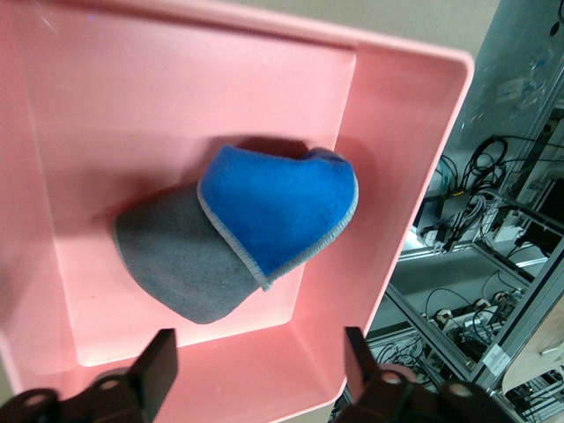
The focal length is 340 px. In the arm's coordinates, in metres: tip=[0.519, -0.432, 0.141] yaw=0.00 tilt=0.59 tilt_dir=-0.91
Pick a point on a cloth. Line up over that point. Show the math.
Cloth: at (238, 238)
Spot straight below the gripper: (217, 238)
Error right in the image ≈ 0.012 m
Error up in the image ≈ 0.003 m
Image right, in the arm's axes = (cos(yaw), sin(yaw)) = (cos(0.00), sin(0.00)) = (1.000, 0.000)
Image up, in the arm's axes = (-sin(yaw), cos(yaw)) = (0.000, 1.000)
Move = error right × image right + error up × image up = 0.012 × (1.000, 0.000) + 0.003 × (0.000, 1.000) = (0.012, 0.003) m
Goal = tip + move = (0.519, -0.432) + (0.012, 0.003) = (0.531, -0.429) m
Distance to move = √(0.012² + 0.003²) = 0.012 m
Lined up already (within 0.02 m)? 0.012 < 0.02, so yes
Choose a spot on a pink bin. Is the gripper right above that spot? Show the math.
Pink bin: at (415, 159)
Spot straight below the gripper: (217, 238)
Error right in the image ≈ 0.132 m
Error up in the image ≈ 0.046 m
Image right, in the arm's axes = (cos(yaw), sin(yaw)) = (cos(0.00), sin(0.00)) = (1.000, 0.000)
Image up, in the arm's axes = (-sin(yaw), cos(yaw)) = (0.000, 1.000)
Move = error right × image right + error up × image up = 0.132 × (1.000, 0.000) + 0.046 × (0.000, 1.000) = (0.132, 0.046) m
Goal = tip + move = (0.519, -0.432) + (0.132, 0.046) = (0.651, -0.386) m
Distance to move = √(0.132² + 0.046²) = 0.140 m
Lined up (within 0.02 m)? 0.140 ≥ 0.02, so no
